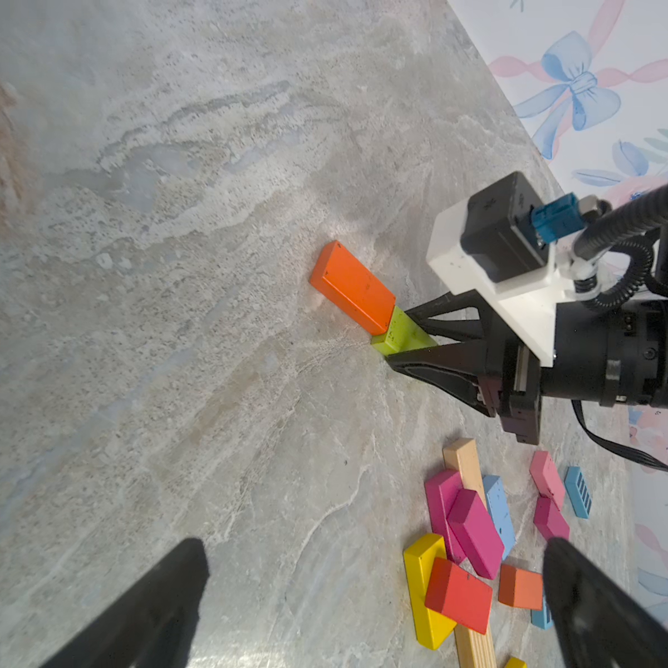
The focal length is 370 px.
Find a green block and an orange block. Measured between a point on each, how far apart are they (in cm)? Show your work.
Green block: at (404, 337), depth ≈ 27.1 cm
Orange block: at (341, 276), depth ≈ 23.5 cm
Offset across the image ≈ 5.5 cm
Depth offset = 27.1 − 23.5 = 3.6 cm
Straight-line distance = √(offset across the image² + depth offset²) = √(5.5² + 3.6²) = 6.6 cm
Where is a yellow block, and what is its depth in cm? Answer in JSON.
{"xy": [434, 627], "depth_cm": 25.2}
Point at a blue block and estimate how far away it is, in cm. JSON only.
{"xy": [493, 485], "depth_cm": 33.2}
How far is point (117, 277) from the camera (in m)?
0.164
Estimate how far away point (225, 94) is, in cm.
21.2
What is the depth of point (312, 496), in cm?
21.6
